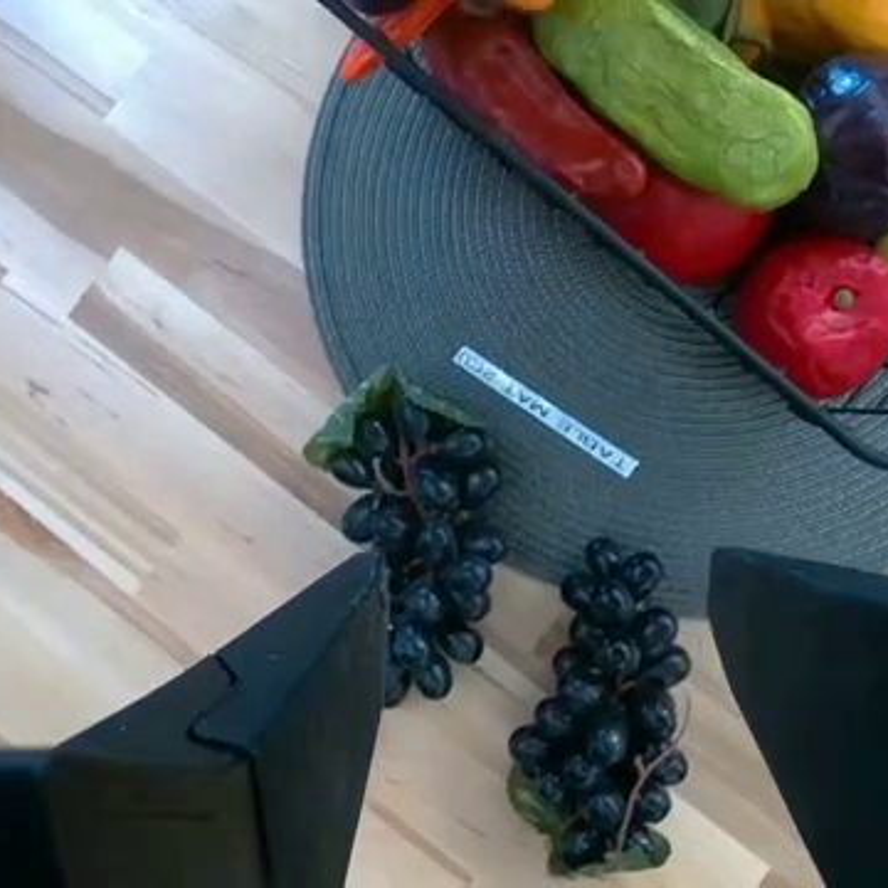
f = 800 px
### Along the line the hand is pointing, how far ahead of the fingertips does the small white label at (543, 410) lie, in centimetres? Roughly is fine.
26

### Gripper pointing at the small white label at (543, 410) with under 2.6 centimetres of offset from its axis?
No

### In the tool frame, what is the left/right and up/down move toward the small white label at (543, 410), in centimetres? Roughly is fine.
2 right and 6 down

